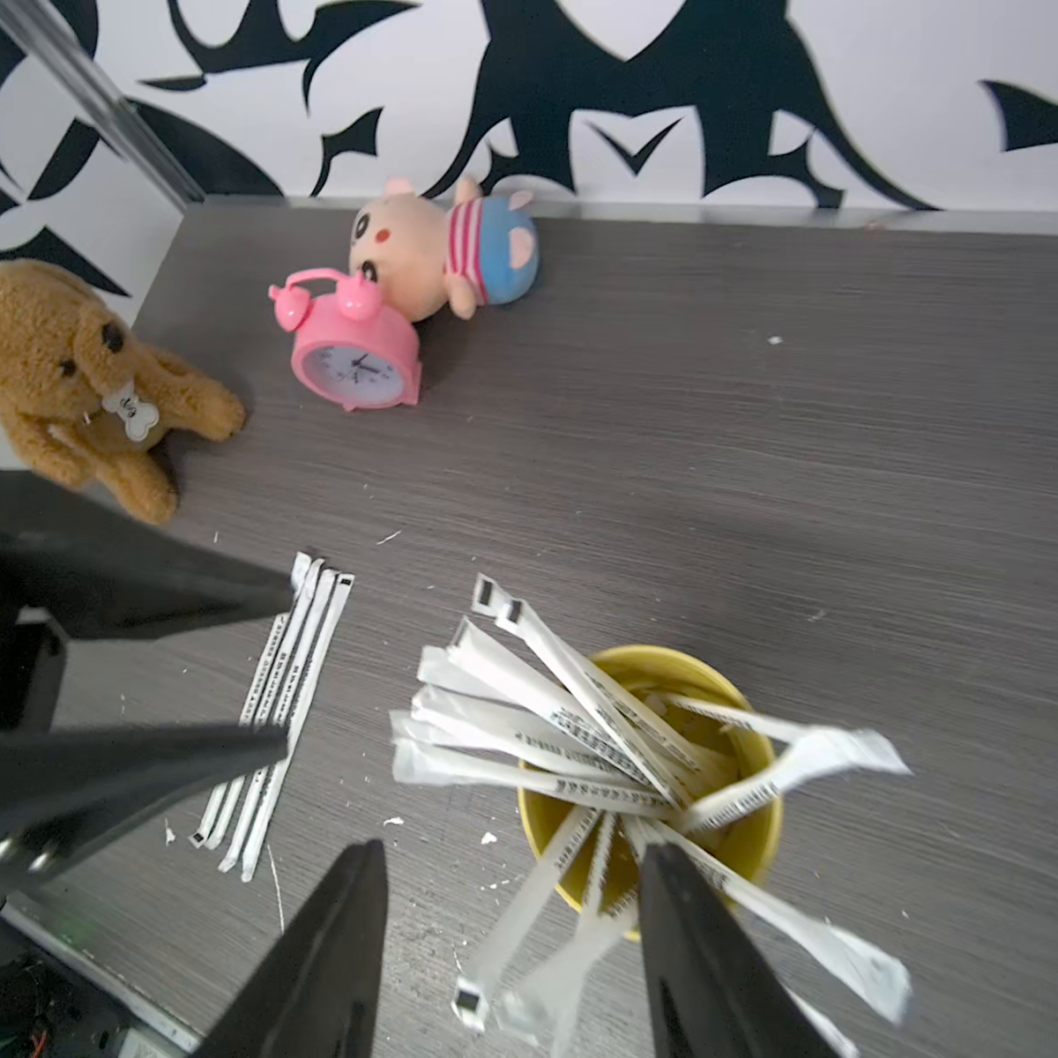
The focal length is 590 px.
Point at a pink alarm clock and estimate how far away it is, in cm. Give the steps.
Location: (356, 339)
Opposite edges: (292, 358), (408, 321)
Span in the image = √((408 - 292)² + (358 - 321)²) = 122 px
Actual span ≈ 10.0 cm
Depth = focal length · actual span / span in the image = 590 · 10.0 / 122 = 48.4 cm
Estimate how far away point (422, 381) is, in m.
0.561
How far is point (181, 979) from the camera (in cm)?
45.4
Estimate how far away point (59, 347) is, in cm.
44.5
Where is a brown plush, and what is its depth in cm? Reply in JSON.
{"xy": [39, 346], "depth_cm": 43.8}
